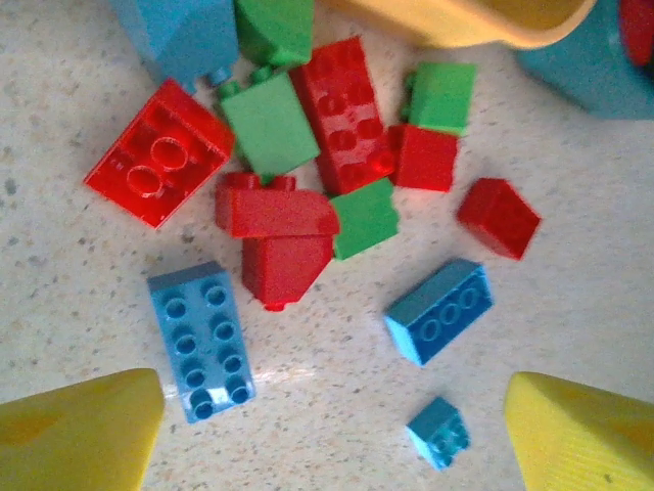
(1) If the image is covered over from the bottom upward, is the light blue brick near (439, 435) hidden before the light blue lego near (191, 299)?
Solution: yes
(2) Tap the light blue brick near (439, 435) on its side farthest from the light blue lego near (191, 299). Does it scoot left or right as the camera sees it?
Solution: left
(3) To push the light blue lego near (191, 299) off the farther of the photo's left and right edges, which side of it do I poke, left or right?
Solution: left
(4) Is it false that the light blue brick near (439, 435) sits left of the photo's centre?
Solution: yes
